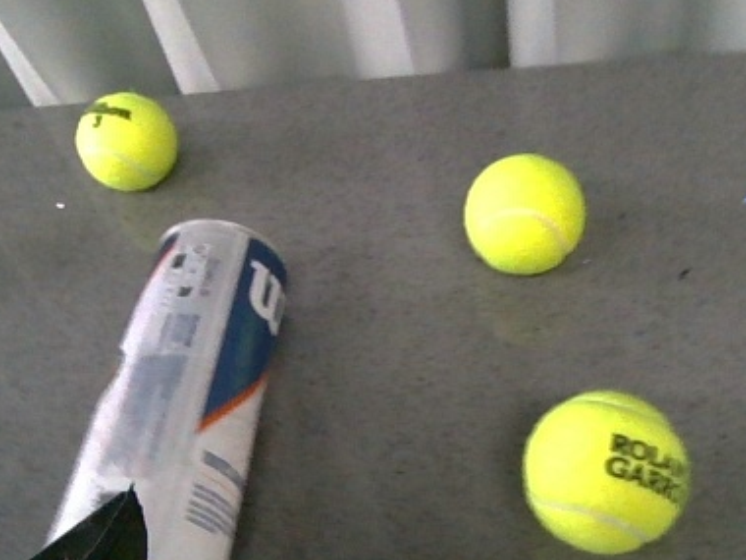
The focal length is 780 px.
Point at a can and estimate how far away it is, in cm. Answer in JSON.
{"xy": [169, 437], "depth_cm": 34.1}
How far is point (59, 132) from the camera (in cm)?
65.4
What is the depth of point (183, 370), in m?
0.362
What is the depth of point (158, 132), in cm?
54.6
